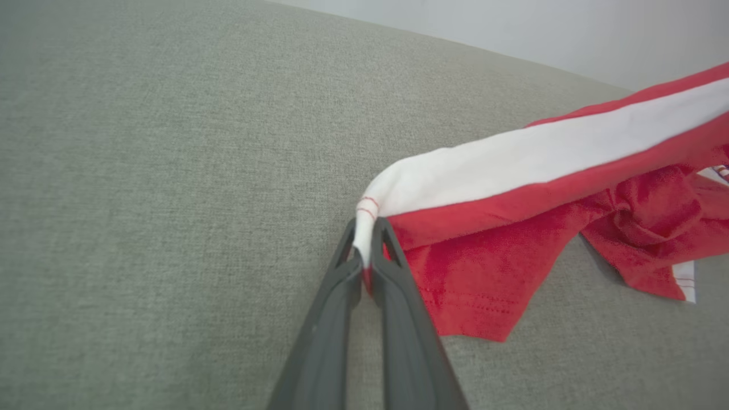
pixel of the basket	Not visible
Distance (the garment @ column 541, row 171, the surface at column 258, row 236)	12.6 centimeters
